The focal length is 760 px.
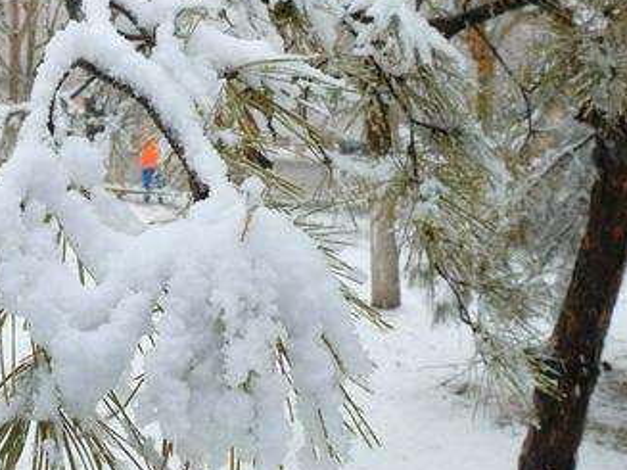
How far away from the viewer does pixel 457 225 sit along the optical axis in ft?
5.87

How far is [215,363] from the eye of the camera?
64 centimetres

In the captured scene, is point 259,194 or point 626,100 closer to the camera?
point 259,194

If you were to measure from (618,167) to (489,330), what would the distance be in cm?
97

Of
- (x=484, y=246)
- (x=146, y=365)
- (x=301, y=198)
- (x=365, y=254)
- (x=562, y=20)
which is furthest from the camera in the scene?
(x=365, y=254)

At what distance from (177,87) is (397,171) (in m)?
1.04

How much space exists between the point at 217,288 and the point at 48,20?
10.1 meters

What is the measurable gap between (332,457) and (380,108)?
1.11 m

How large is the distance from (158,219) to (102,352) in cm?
50

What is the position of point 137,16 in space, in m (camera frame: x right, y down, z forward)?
(-0.24, -0.30, 1.01)

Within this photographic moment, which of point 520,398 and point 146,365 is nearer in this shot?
point 146,365

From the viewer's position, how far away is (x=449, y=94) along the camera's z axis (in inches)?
69.2

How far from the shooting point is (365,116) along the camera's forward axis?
5.69 feet

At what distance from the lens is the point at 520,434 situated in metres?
6.02

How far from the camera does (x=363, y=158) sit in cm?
190

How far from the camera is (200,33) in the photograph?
98cm

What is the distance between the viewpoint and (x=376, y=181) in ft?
5.56

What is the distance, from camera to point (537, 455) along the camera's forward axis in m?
2.96

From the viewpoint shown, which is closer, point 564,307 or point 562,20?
point 562,20

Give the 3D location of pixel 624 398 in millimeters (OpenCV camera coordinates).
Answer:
(2567, 1356, 6925)

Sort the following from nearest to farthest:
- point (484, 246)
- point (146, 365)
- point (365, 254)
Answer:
point (146, 365)
point (484, 246)
point (365, 254)

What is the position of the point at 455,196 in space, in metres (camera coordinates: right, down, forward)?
(0.33, -0.09, 1.89)

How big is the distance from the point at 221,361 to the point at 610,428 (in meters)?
6.15
